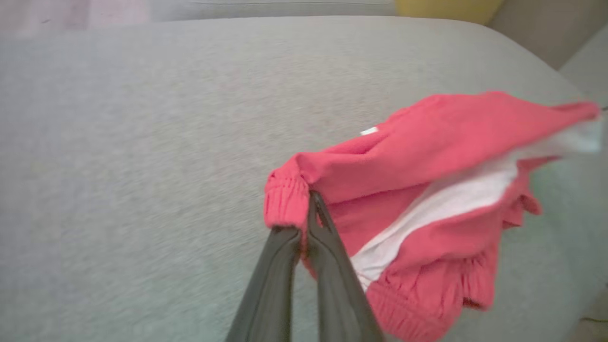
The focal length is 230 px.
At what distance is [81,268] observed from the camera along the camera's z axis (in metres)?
0.124

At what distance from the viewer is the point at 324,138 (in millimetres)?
200

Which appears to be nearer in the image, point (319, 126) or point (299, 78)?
point (319, 126)

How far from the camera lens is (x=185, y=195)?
6.09 inches

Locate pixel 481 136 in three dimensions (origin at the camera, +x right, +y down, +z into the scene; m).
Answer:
(0.096, -0.024, 0.123)

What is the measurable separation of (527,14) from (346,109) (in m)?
0.813

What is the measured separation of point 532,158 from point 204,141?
0.222 meters

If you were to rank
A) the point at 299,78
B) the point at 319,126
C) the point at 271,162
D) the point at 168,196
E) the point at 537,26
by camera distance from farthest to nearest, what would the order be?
1. the point at 537,26
2. the point at 299,78
3. the point at 319,126
4. the point at 271,162
5. the point at 168,196

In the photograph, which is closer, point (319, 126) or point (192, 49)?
point (319, 126)

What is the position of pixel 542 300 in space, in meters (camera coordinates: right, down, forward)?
(0.198, 0.100, 0.181)

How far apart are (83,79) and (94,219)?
0.475ft

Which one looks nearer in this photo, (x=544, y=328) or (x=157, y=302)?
(x=157, y=302)

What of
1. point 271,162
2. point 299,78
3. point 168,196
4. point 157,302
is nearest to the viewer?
point 157,302

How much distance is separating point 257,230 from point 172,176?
2.79 inches

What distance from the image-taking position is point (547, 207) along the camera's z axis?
225 millimetres

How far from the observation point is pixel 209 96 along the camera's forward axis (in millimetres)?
204

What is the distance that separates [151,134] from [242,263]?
0.397ft

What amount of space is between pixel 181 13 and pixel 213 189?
0.425 meters

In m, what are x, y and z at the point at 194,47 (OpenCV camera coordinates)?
(-0.118, -0.145, 0.247)

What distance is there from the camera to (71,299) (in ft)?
0.382

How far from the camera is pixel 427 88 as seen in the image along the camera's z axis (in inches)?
10.70

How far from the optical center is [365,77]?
259 millimetres

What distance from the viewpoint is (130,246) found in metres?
0.134
